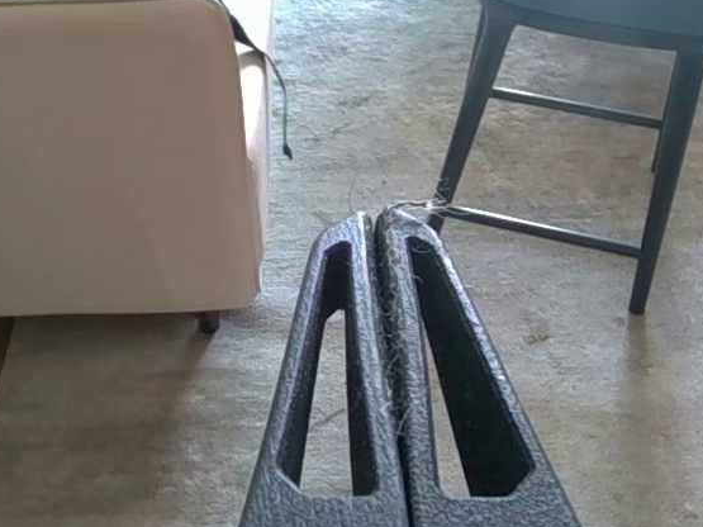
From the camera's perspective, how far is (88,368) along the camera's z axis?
4.328ft

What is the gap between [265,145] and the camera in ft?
3.94

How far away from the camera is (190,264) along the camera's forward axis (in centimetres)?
114.0

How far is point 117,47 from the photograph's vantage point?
0.86 meters

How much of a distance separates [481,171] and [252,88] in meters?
0.65

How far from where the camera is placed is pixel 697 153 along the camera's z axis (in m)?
1.67

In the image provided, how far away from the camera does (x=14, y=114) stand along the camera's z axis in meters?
0.92

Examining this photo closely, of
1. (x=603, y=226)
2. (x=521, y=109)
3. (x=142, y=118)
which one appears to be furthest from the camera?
(x=521, y=109)

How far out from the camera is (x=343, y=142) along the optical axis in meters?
1.68

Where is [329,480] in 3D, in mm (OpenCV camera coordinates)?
(-34, 313, 1161)

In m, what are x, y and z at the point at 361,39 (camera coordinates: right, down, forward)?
(0.018, -0.519, 1.903)

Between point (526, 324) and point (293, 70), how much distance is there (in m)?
0.81

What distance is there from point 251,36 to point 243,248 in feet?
1.06

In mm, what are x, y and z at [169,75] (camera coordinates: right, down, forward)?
(-204, -207, 891)

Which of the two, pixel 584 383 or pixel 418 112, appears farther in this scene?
pixel 418 112

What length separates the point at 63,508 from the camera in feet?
3.82

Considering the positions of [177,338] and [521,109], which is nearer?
[177,338]

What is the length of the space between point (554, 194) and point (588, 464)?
569 mm

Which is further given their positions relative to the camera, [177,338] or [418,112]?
[418,112]

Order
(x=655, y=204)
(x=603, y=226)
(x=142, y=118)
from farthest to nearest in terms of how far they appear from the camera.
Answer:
(x=603, y=226) > (x=655, y=204) > (x=142, y=118)

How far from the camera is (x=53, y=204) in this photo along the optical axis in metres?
1.03

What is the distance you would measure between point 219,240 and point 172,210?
0.08m

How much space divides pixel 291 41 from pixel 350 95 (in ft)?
0.79
